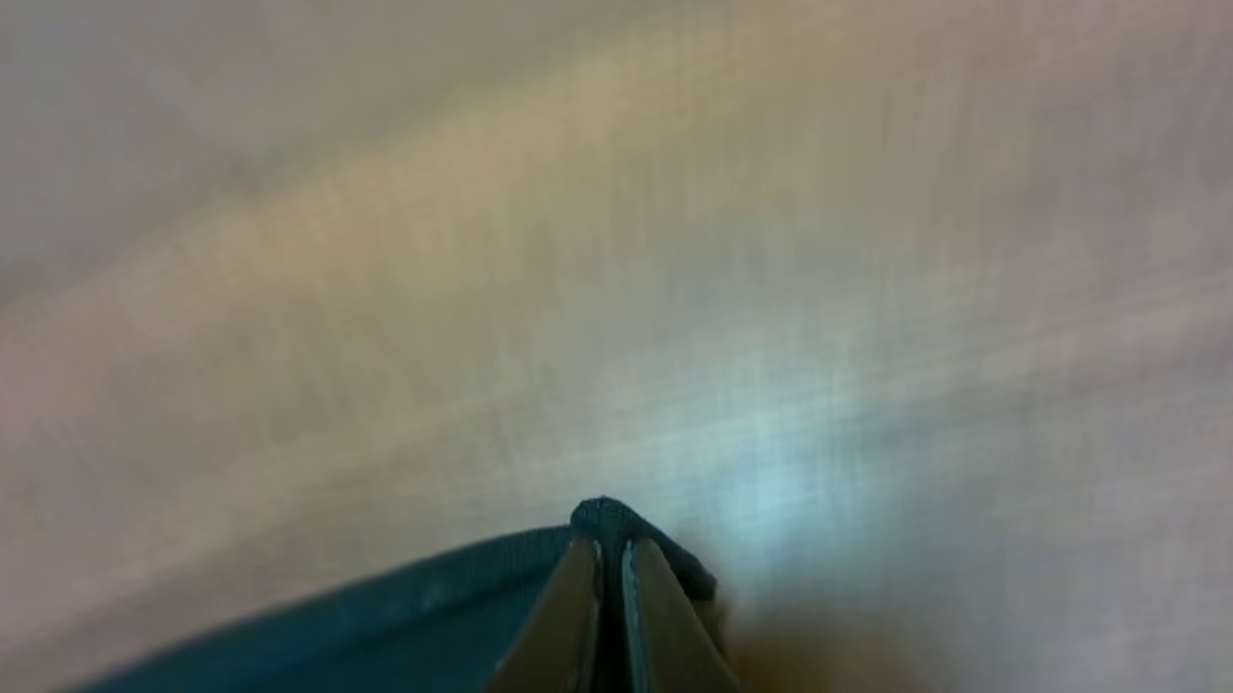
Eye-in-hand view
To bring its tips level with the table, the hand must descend 7.1 cm.
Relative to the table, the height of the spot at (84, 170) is 3.0 cm.
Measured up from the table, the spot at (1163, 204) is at 0.0 cm.
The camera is 16.8 cm above the table.
